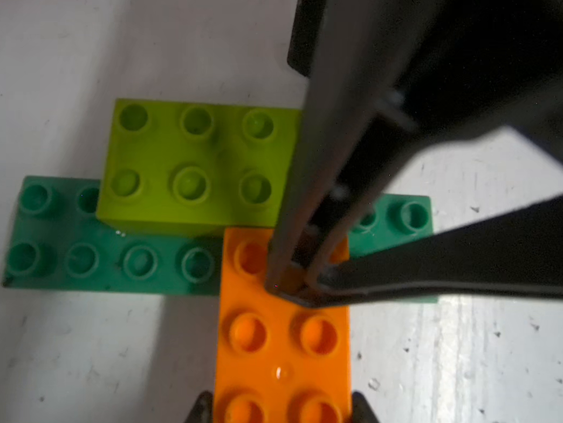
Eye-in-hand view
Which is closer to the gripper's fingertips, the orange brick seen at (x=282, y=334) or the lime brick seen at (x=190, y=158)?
the orange brick
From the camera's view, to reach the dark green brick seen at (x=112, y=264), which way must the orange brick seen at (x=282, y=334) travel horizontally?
left
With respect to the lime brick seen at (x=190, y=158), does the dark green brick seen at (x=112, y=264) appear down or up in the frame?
down
